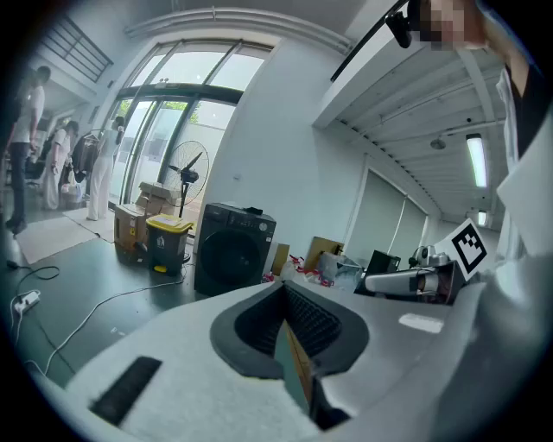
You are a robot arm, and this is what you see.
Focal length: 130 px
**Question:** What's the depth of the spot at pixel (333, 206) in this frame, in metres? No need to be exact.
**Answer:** The camera is 2.03 metres from the spot at pixel (333, 206).

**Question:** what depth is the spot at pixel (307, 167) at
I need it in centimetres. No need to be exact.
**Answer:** Roughly 185 centimetres from the viewpoint.

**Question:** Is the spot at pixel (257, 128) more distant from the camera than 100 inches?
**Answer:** No

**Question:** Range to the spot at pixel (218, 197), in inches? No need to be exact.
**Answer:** The spot at pixel (218, 197) sits about 66 inches away.

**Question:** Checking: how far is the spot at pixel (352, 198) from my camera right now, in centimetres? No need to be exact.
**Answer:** 210 centimetres or so.

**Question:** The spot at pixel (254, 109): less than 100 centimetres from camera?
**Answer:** No

